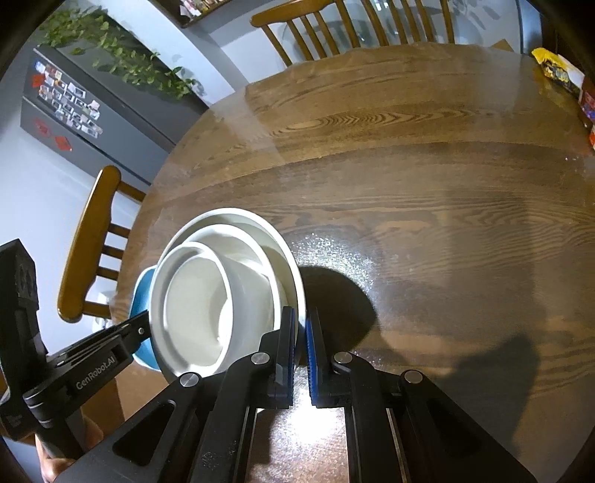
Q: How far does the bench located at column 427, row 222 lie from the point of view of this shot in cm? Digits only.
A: 17.0
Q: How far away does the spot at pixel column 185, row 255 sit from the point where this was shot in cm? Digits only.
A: 13.6
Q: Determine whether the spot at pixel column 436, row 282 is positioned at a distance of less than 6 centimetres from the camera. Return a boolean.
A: false
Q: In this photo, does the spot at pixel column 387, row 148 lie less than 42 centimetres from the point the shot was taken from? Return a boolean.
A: true
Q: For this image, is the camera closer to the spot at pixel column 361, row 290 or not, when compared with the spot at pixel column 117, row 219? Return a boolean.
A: true
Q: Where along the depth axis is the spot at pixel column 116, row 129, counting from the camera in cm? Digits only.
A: 74.2
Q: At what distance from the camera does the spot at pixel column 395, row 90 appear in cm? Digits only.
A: 23.5
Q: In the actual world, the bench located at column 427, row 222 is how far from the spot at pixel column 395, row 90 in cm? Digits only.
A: 21.2
